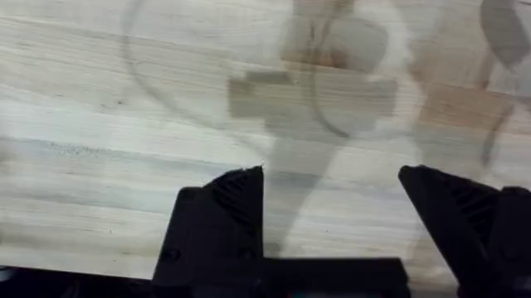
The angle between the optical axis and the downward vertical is 25 degrees.
